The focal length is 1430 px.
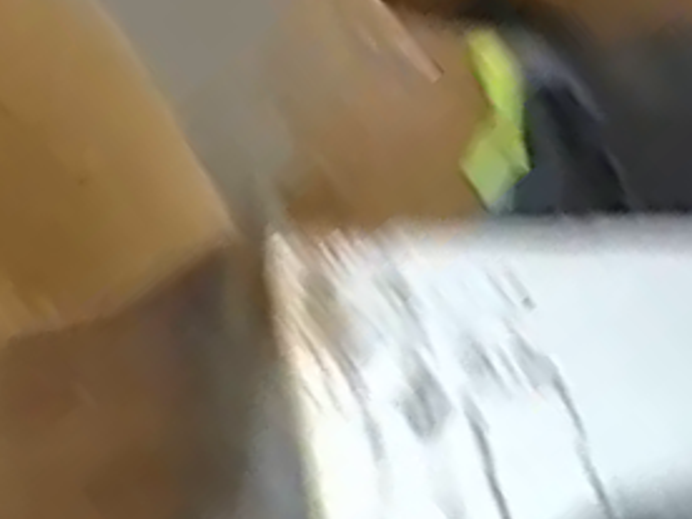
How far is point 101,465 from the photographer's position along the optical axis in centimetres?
125.0

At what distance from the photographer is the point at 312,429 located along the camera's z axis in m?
0.733

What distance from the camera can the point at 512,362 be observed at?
79.0 centimetres

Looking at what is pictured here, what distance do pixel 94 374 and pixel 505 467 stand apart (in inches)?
21.20

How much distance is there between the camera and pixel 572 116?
120.7cm

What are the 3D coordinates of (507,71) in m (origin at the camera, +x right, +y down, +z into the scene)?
(0.137, -0.160, 1.239)

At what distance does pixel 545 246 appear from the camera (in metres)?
0.879

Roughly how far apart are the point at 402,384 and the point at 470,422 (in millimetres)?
45

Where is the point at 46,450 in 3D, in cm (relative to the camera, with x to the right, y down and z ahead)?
(-25.8, 16.5, 121.8)

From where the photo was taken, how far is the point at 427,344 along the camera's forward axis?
2.539ft

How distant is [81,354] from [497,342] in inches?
18.46

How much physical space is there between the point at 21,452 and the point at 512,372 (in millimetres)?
575

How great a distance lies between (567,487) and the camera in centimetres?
72.6

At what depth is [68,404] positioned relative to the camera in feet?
3.914

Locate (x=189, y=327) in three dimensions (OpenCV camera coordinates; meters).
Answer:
(-0.129, 0.056, 1.174)

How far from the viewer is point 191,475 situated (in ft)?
4.217

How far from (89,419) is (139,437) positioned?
0.053 meters
